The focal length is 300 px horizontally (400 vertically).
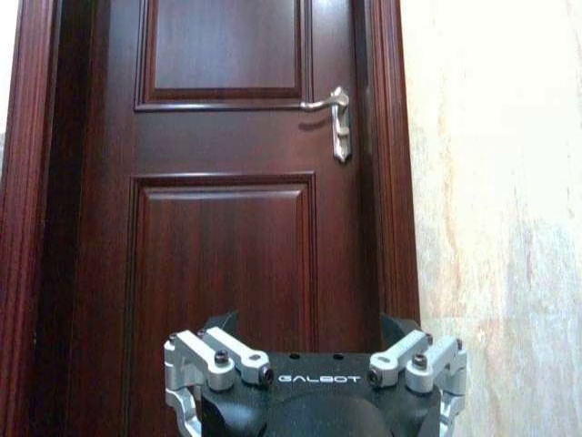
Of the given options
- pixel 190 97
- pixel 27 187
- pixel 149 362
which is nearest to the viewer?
pixel 27 187

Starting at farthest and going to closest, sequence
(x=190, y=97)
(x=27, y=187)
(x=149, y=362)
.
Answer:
(x=190, y=97)
(x=149, y=362)
(x=27, y=187)

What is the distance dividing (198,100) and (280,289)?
407 mm

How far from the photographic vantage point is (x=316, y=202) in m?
0.73

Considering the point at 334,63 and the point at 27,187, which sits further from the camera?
the point at 334,63

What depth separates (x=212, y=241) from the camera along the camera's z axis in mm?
711

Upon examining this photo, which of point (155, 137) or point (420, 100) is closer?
point (420, 100)

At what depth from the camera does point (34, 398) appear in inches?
21.98

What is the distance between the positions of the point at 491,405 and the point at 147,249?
784 mm

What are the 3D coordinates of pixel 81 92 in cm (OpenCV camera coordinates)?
(-50.8, -23.1, 70.3)

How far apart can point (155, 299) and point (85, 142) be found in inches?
13.07

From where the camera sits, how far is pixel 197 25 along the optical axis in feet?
2.55

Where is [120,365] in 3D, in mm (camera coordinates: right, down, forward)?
(-394, 242, 669)

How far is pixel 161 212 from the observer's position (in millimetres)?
712

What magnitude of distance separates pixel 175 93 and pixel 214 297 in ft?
1.29

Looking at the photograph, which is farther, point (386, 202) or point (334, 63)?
point (334, 63)

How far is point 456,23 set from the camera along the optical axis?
0.69 m

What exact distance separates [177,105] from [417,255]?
24.65 inches

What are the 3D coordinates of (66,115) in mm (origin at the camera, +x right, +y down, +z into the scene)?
(-505, -177, 655)

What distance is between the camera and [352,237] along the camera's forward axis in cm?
72.6

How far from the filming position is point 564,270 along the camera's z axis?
0.63 meters

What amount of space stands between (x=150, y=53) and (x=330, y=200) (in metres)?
0.54

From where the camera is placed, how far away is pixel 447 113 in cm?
66.6
